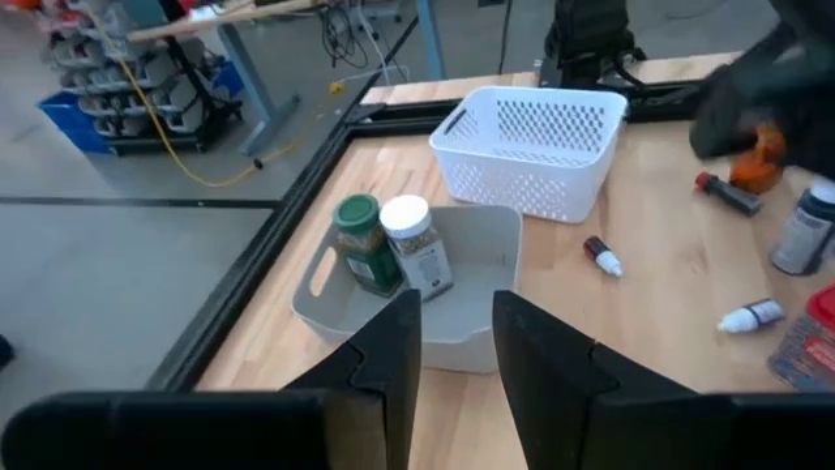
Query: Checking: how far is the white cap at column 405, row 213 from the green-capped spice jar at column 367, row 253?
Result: roughly 5.7 cm
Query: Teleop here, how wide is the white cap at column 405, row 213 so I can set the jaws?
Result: roughly 4.3 cm
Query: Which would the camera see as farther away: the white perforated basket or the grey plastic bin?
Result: the white perforated basket
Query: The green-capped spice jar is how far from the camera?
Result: roughly 40.0 cm
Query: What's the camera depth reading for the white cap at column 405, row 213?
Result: roughly 37.6 cm
